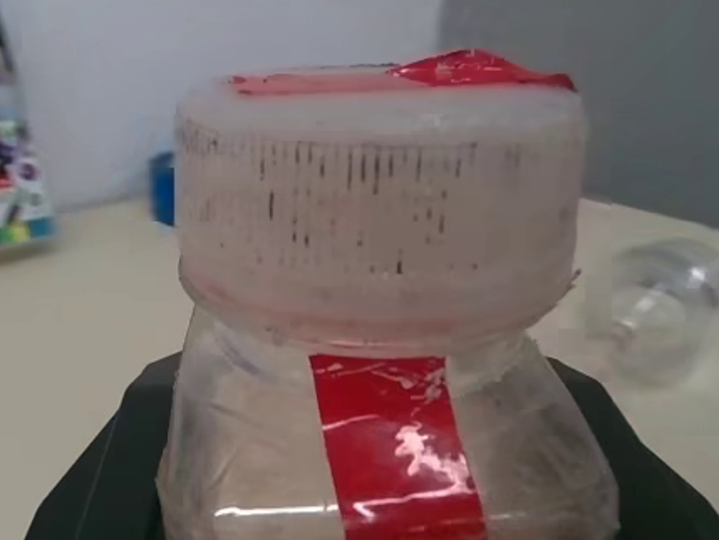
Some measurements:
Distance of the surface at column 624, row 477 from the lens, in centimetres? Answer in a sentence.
In camera coordinates, the surface at column 624, row 477 has a depth of 6.6 cm.
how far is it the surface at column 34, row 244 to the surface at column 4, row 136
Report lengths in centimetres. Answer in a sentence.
The real-world distance between the surface at column 34, row 244 and the surface at column 4, row 136 is approximately 8.7 cm.
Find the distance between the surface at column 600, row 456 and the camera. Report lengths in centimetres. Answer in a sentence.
The depth of the surface at column 600, row 456 is 6.6 cm.
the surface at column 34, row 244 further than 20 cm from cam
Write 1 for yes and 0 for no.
1
